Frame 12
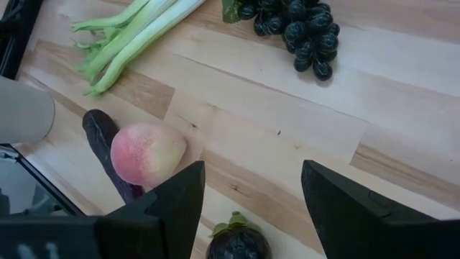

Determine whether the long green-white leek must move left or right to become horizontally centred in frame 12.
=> Right.
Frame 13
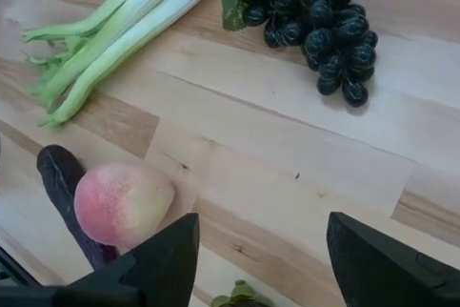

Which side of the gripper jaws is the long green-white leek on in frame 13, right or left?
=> Left.
